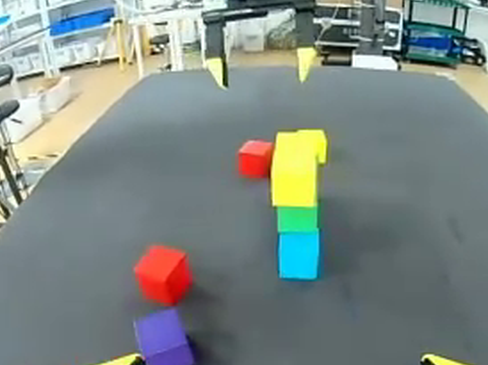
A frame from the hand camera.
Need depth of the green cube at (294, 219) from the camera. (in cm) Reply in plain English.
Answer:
It's about 27.9 cm away.
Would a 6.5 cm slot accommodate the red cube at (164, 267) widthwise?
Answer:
yes
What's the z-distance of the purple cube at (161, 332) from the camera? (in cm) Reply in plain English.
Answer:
I'd estimate 21.7 cm.
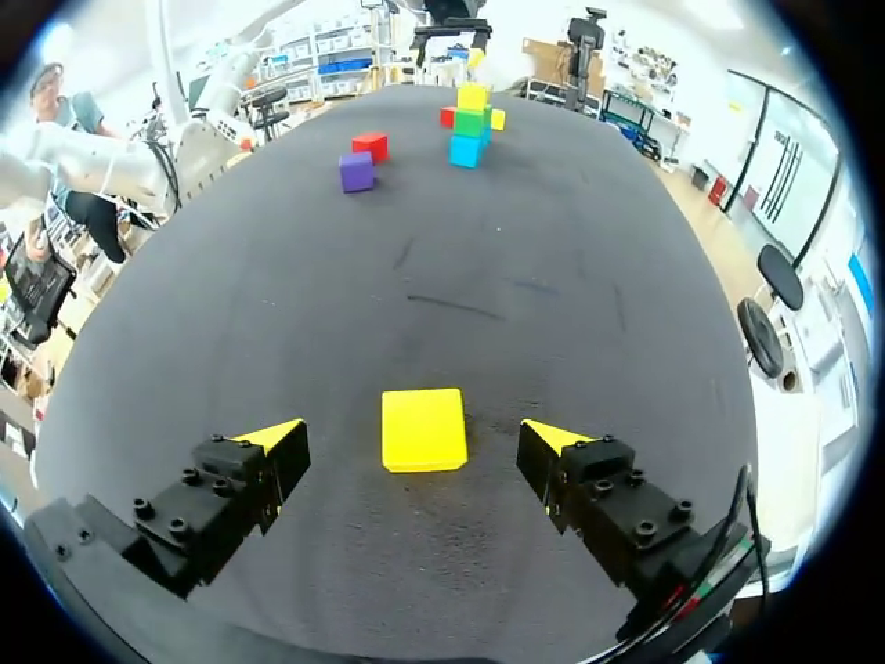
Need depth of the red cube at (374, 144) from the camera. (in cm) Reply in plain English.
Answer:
It's about 27.1 cm away.
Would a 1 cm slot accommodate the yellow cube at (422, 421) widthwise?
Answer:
no
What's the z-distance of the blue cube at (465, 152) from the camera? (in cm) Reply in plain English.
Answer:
I'd estimate 27.9 cm.
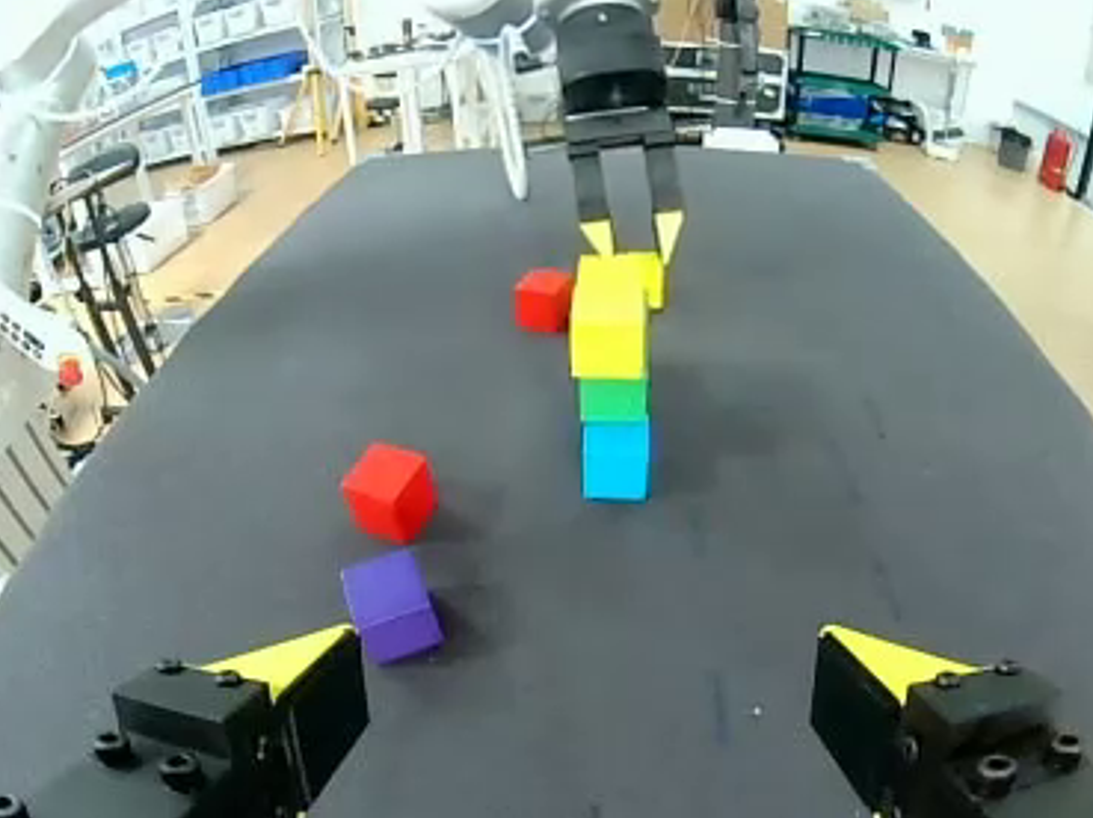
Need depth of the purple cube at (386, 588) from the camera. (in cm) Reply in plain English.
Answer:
It's about 21.7 cm away.
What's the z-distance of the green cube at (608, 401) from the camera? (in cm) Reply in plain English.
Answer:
I'd estimate 27.9 cm.
